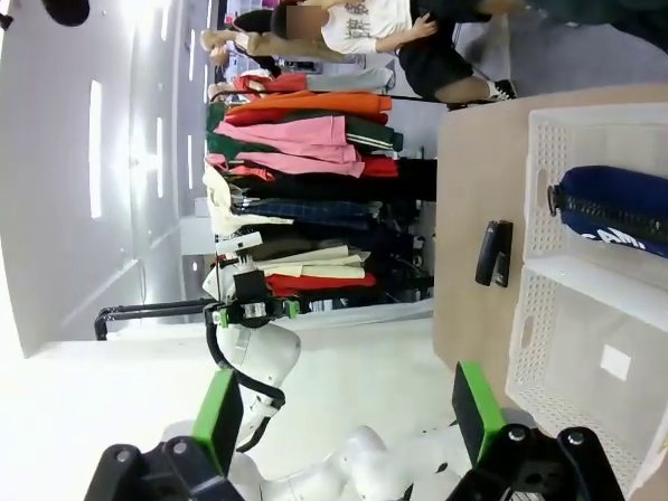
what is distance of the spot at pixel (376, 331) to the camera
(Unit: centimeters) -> 205.5cm
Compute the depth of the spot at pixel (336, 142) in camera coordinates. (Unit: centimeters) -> 171.6cm
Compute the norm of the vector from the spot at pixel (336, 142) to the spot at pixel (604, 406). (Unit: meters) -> 1.492m
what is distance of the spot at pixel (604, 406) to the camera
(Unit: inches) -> 17.3in
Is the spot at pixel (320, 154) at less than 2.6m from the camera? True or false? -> true
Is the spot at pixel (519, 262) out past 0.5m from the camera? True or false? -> true
